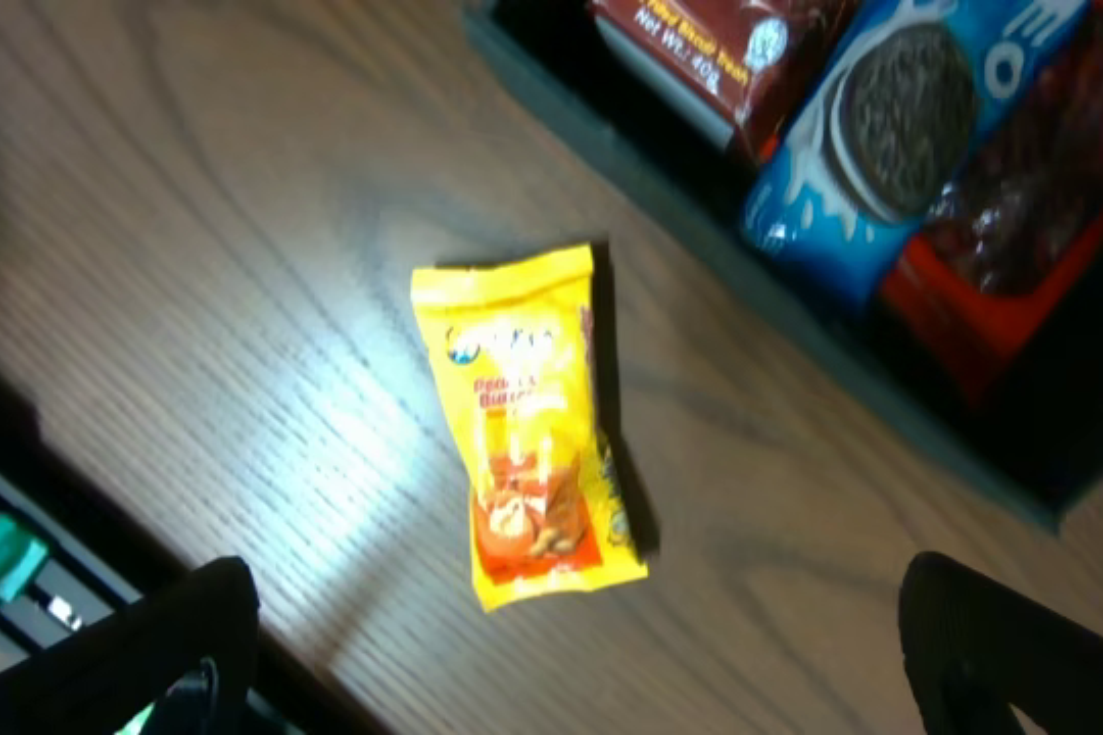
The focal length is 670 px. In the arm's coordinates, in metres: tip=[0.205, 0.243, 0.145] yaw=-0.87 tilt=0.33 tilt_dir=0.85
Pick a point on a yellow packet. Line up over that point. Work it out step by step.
Yellow packet: pixel (532, 427)
Where the gripper would land: (591, 424)
Error right in the image ≈ -0.020 m
Error up in the image ≈ -0.001 m
Image right, in the arm's axes = (cos(yaw), sin(yaw)) = (cos(-0.87), sin(-0.87)) = (0.645, -0.764)
Image up, in the arm's axes = (-sin(yaw), cos(yaw)) = (0.764, 0.645)
Move = error right × image right + error up × image up = -0.020 × (0.645, -0.764) + (-0.001) × (0.764, 0.645) = (-0.014, 0.015) m
Target = tip + move = (0.205, 0.243) + (-0.014, 0.015) = (0.191, 0.258) m
Distance to move = √((-0.014)² + 0.015²) = 0.021 m
Already lined up (within 0.02 m)? 0.021 ≥ 0.02, so no
